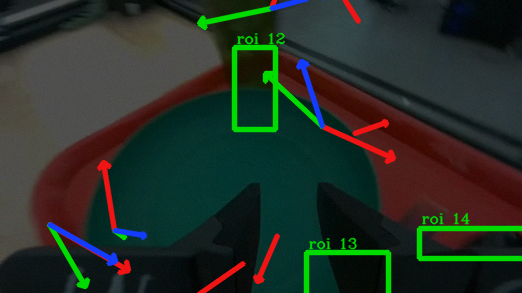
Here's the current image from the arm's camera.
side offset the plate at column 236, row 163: 0.038 m left.
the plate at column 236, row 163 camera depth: 0.282 m.
